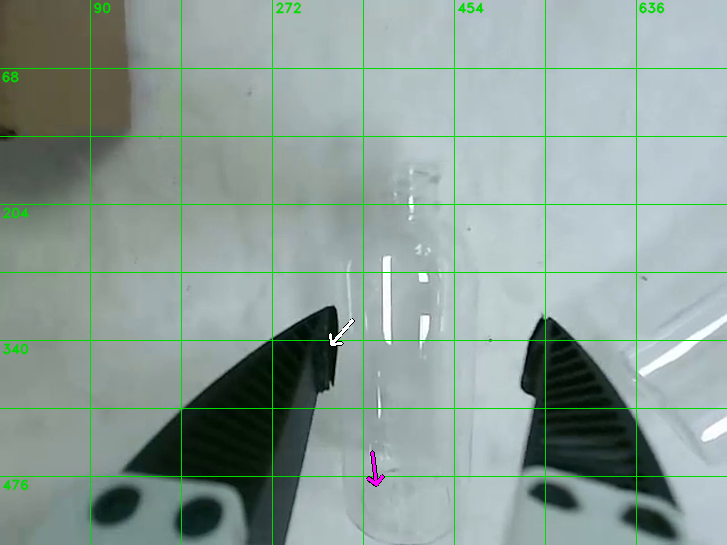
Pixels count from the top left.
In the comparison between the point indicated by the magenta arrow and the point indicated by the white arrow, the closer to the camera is the point indicated by the white arrow.
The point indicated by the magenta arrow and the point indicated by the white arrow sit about 9 centimetres from each other.
